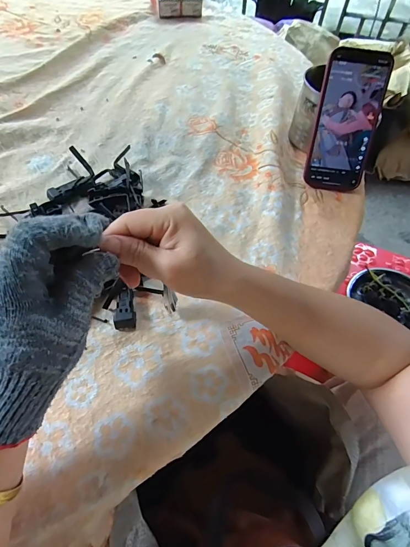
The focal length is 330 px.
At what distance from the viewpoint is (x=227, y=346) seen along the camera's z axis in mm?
325

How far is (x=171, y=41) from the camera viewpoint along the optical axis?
677 mm

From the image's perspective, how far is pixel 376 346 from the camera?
292mm

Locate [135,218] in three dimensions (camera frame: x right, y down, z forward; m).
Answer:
(-0.050, -0.039, 0.237)

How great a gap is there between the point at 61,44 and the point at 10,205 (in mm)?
426

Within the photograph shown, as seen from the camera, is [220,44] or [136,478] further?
[220,44]

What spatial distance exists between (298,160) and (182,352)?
337mm

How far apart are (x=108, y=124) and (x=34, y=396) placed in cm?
43.6

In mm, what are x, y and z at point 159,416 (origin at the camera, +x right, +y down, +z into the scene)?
(-39, 123, 288)

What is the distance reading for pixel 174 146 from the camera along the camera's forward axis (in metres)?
0.490

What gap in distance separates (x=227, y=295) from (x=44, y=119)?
0.447m

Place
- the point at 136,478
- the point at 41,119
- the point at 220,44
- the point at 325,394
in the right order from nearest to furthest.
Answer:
the point at 136,478, the point at 325,394, the point at 41,119, the point at 220,44

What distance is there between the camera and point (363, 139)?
429 mm

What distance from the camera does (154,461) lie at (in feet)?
0.887

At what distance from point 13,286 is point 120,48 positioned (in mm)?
640

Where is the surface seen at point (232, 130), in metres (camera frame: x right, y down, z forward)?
(0.043, -0.221, 0.516)

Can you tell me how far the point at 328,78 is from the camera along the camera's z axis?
408mm

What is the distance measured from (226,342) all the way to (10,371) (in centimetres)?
19.0

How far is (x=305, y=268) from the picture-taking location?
38.3 cm

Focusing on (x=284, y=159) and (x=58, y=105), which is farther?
(x=58, y=105)

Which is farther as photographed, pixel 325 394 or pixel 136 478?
pixel 325 394

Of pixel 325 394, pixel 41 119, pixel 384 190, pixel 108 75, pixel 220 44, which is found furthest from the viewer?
pixel 384 190

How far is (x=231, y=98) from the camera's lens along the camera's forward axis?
569 mm
